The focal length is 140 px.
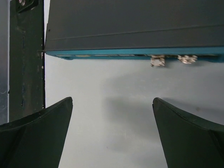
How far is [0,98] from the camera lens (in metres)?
0.35

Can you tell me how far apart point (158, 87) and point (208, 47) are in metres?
0.07

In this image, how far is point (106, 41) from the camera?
15.7 centimetres

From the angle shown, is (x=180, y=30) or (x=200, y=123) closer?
(x=200, y=123)

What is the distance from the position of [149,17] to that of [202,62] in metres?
0.07

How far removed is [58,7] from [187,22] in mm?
175

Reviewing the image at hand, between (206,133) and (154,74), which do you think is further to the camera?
(154,74)

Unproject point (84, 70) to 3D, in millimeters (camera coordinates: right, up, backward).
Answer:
(-43, 21, -219)

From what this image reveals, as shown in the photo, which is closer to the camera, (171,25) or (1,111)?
(171,25)

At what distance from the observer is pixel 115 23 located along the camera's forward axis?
0.500 feet

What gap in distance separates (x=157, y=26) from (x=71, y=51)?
0.11m

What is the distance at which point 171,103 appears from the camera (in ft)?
0.51

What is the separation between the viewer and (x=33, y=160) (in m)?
0.08

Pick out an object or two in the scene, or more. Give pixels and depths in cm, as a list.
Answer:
- black rail (27, 59): 29.6 cm

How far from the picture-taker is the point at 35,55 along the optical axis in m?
0.28

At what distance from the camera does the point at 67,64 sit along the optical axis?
24.0cm

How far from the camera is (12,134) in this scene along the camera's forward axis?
0.06 metres

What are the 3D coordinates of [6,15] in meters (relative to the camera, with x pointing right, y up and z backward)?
(-0.266, 0.174, -0.351)
